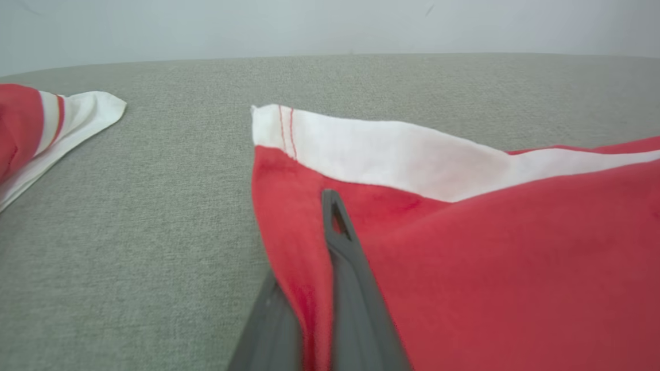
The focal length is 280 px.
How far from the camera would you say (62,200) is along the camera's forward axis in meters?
0.146

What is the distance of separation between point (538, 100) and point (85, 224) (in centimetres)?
35.4

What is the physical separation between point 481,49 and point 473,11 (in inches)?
2.82

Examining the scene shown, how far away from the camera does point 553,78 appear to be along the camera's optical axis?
0.300 metres

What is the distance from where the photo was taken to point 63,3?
337 mm

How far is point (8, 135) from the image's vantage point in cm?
14.3

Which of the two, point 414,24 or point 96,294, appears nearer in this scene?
point 96,294

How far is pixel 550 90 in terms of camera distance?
0.912ft

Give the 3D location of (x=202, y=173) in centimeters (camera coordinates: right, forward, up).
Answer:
(-7.7, 16.6, 0.7)

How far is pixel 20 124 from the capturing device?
14.7cm

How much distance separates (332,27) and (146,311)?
1.452 ft

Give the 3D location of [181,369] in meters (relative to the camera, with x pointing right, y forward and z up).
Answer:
(-0.059, 0.104, -0.074)

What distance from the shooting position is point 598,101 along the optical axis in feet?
0.885

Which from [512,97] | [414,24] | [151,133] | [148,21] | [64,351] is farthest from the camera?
[414,24]

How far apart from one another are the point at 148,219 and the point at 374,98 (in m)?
0.186

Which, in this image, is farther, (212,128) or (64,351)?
(212,128)

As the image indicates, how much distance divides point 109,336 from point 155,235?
1.89 inches

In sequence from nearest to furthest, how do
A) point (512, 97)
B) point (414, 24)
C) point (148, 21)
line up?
point (512, 97), point (148, 21), point (414, 24)

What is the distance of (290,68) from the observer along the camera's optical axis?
10.58 inches

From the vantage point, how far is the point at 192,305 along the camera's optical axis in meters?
0.119

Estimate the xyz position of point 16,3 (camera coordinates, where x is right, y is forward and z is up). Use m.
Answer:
(-0.413, 0.324, 0.243)

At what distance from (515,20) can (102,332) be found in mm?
642
